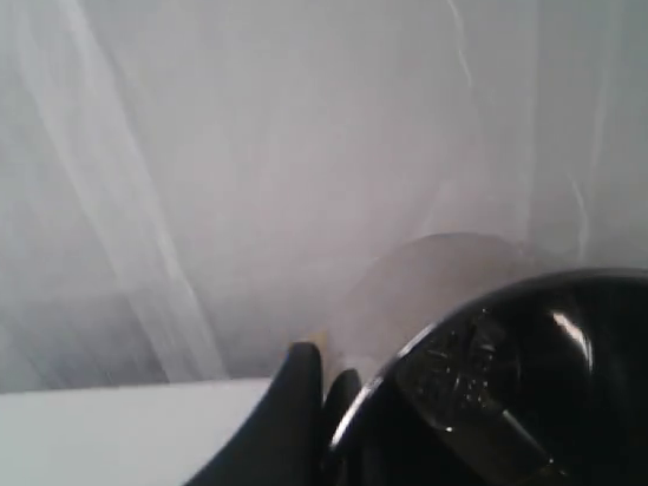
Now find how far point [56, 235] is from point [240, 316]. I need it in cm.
~16.9 cm

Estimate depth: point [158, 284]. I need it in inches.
~20.1 in

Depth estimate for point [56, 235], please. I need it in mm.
~485 mm

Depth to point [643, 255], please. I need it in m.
~0.457 m

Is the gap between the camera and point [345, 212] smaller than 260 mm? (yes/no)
No

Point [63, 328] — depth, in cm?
~55.0 cm

